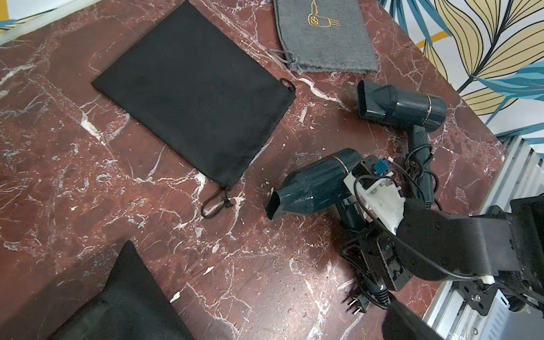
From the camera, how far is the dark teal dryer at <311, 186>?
About 39 cm
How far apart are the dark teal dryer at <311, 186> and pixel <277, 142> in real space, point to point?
About 11 cm
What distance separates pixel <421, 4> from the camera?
About 65 cm
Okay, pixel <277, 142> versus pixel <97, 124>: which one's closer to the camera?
Pixel <97, 124>
